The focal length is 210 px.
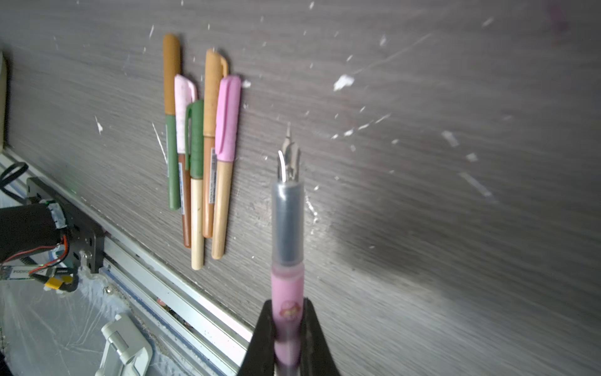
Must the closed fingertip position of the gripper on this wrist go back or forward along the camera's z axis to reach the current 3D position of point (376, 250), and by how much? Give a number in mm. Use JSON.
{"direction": "forward", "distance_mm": 37}

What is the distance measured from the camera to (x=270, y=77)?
147 mm

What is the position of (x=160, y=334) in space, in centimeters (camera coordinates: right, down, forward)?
(-14.1, 15.0, 23.3)

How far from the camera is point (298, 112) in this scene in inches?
5.56

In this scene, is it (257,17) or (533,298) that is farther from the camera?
(257,17)

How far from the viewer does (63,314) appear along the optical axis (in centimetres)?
34.6

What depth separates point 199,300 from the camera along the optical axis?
0.673ft

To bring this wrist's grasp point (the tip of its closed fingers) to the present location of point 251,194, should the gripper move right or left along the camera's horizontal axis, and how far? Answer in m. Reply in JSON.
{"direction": "left", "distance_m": 0.028}

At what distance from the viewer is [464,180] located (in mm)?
108

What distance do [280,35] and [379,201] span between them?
4.71 inches

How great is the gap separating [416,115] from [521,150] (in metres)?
0.047

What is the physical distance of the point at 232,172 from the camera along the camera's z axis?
0.167 meters

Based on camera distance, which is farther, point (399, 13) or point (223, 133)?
point (223, 133)

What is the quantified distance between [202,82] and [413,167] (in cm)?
16.7

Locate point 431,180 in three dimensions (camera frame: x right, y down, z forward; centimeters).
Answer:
(7.8, -0.5, 11.4)

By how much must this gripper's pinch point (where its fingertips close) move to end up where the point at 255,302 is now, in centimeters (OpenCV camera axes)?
(-2.6, 3.9, 8.3)

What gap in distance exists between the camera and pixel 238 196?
0.171 meters

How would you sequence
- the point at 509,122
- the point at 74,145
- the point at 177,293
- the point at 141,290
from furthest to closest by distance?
1. the point at 74,145
2. the point at 141,290
3. the point at 177,293
4. the point at 509,122

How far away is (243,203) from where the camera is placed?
170mm

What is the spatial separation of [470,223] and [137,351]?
321mm

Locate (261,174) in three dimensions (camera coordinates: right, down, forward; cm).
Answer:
(-2.0, -1.1, 16.0)

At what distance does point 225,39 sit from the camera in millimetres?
159

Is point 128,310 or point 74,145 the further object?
point 74,145

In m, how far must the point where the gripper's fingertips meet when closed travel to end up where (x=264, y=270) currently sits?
0.078

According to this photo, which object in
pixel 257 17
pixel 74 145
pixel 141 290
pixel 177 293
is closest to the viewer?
pixel 257 17

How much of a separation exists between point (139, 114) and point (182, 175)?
89mm

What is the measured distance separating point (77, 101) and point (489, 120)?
395 mm
